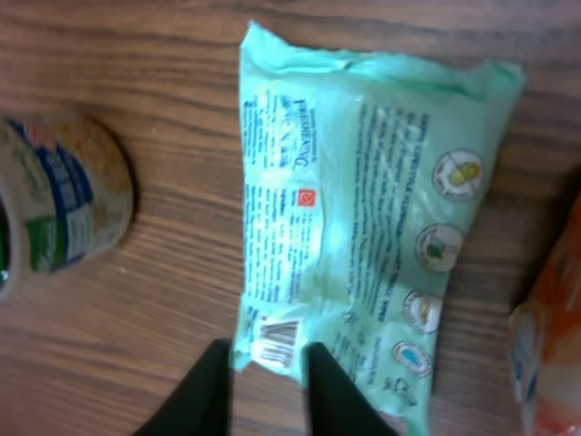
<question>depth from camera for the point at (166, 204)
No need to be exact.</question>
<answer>It's about 17 centimeters away.</answer>
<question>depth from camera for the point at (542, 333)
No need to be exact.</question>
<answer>It's about 9 centimeters away.</answer>
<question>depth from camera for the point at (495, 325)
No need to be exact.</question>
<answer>It's about 13 centimeters away.</answer>
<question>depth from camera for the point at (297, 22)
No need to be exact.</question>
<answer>It's about 13 centimeters away.</answer>
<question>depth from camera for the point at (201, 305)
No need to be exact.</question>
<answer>It's about 18 centimeters away.</answer>
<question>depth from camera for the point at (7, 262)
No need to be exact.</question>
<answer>It's about 12 centimeters away.</answer>
